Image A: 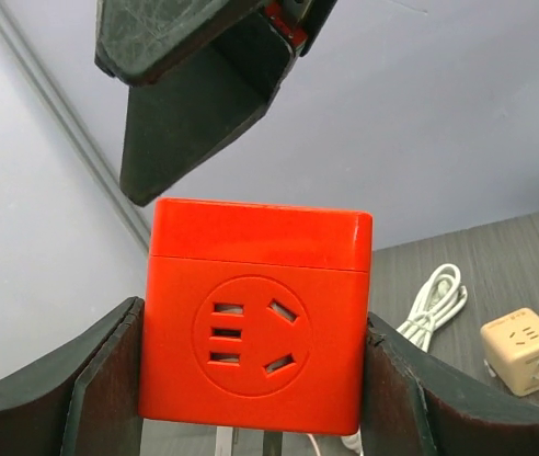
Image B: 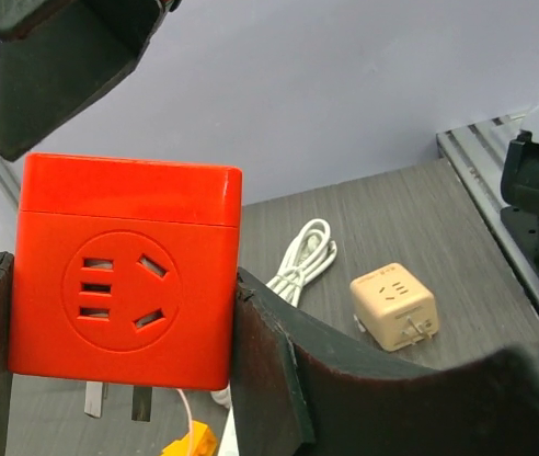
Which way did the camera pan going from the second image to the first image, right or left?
left
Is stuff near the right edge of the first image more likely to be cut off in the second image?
no
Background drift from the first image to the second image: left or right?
left
